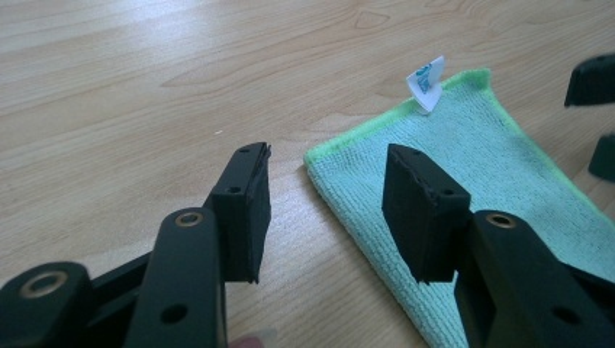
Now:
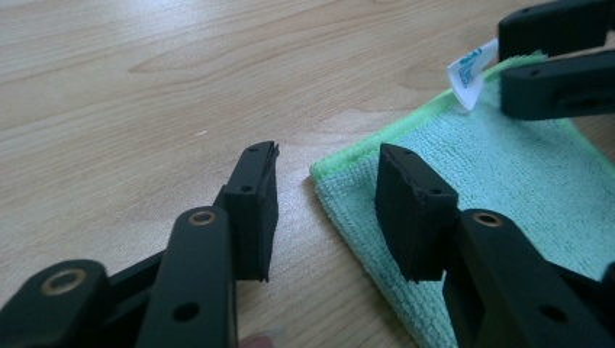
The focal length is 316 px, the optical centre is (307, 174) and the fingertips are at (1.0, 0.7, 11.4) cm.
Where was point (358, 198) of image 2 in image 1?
[341, 177]
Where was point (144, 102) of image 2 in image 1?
[173, 109]
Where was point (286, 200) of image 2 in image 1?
[284, 183]
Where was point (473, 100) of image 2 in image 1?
[432, 104]
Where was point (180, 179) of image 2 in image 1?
[203, 166]
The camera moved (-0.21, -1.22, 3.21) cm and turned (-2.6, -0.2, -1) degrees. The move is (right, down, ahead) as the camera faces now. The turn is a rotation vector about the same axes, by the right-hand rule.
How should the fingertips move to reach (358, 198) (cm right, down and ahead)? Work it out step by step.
In image 1: (341, 177)
Lens distortion: small
With the camera's turn undone = (341, 177) rotated by (2.6, 0.2, 1) degrees = (342, 163)
Parallax in y = 163 - 198 = -35 px
Pixels from centre = 163 - 174 = -11 px
Depth = (focal length × move down - pixels from centre × move ahead) / parallax = (316 × (-1.22) - (-11) × 3.21) / (-35) = (-385.52 - (-35.31)) / (-35) = -350.21 / (-35) = 10.0 cm
Right of the camera = (x - centre x) × depth / focal length = (358 - 307) × 10.0 / 316 = 1.6 cm
Down from the camera = (y - centre y) × depth / focal length = (198 - 174) × 10.0 / 316 = 0.8 cm
Offset = (right, down, depth) - fingertips = (1.6, 0.8, 10.0) - (1.0, 0.7, 11.4) = (0.6, 0.1, -1.4) cm
If I closed now, would that point be between the fingertips? yes
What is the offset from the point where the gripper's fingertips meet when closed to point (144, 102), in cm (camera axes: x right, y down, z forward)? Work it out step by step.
In image 1: (173, 109)
Lens distortion: small
With the camera's turn undone = (173, 109) rotated by (2.6, 0.2, 1) degrees = (174, 92)
Parallax in x = 174 - 144 = 30 px
Pixels from centre = 174 - 307 = -133 px
Depth = (focal length × move right - pixels from centre × move ahead) / parallax = (316 × (-0.21) - (-133) × 3.21) / 30 = (-66.36 - (-426.93)) / 30 = 360.57 / 30 = 12.0 cm
Right of the camera = (x - centre x) × depth / focal length = (144 - 307) × 12.0 / 316 = -6.2 cm
Down from the camera = (y - centre y) × depth / focal length = (102 - 174) × 12.0 / 316 = -2.7 cm
Offset = (right, down, depth) - fingertips = (-6.2, -2.7, 12.0) - (1.0, 0.7, 11.4) = (-7.2, -3.4, 0.6) cm
If I closed now, would that point be between the fingertips? no
